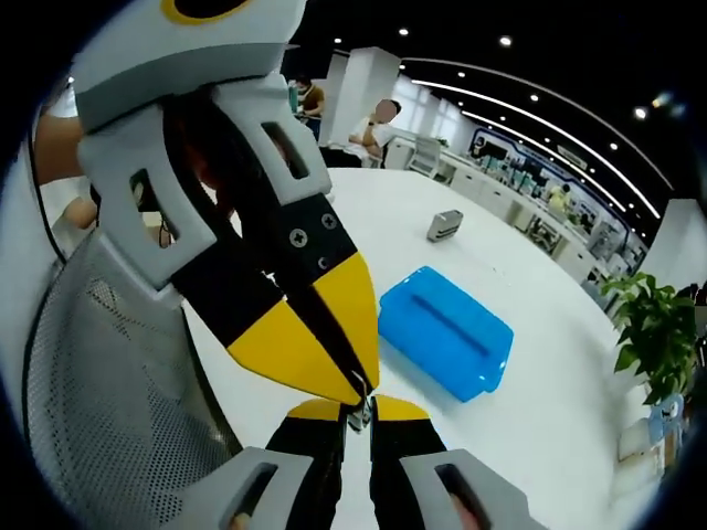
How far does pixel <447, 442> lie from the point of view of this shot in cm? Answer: 19.2 cm
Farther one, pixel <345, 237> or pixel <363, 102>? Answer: pixel <363, 102>
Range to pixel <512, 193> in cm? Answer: 204.3 cm
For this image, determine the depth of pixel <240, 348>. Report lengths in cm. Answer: 5.1 cm
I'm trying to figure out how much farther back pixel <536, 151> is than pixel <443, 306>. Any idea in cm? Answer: 323.1 cm
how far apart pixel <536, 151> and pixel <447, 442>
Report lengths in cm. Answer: 612.8 cm
